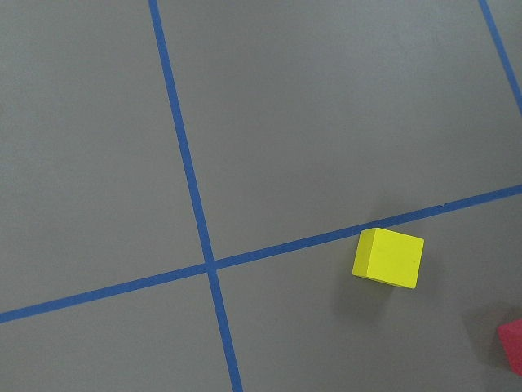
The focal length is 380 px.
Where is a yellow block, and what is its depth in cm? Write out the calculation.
Position in the image: (388, 255)
Opposite edges: (357, 249), (419, 264)
Size in the image = sqrt((419 - 357)^2 + (264 - 249)^2) = 64 px
Real size: about 6.2 cm
Distance = focal length * real size / size in the image = 380 * 6.2 / 64 = 36.8 cm
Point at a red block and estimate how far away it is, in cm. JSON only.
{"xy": [510, 332], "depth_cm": 39.0}
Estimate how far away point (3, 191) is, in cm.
41.1
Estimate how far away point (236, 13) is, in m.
0.451
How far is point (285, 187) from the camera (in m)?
0.422
